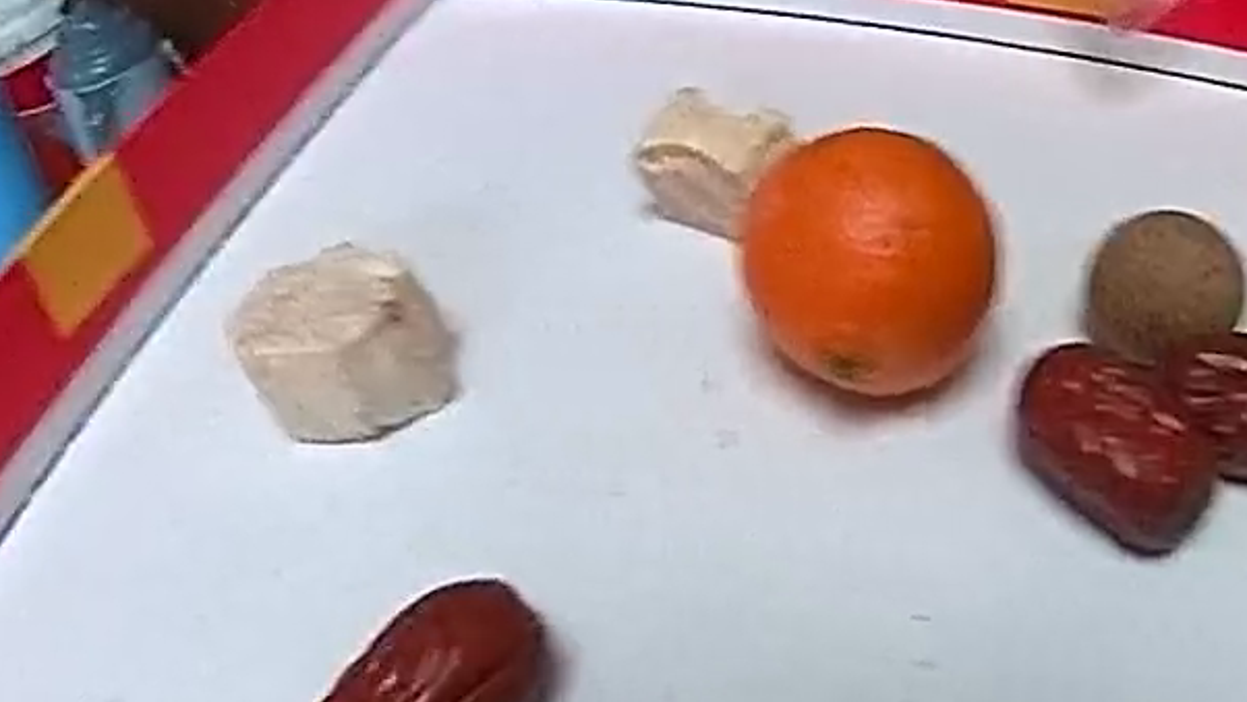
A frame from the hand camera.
If the items were listed from top to bottom as they appear in the image, would the large orange at (871, 257) come before the redder date?
(a) no (b) yes
(b) yes
To drag the large orange at (871, 257) away from the redder date, should I pull it rightward in the picture?
(a) yes (b) no
(a) yes
Which of the large orange at (871, 257) or the redder date could be slid left, as the camera sees it, without getting any closer to the other?
(a) the redder date (b) the large orange
(a) the redder date
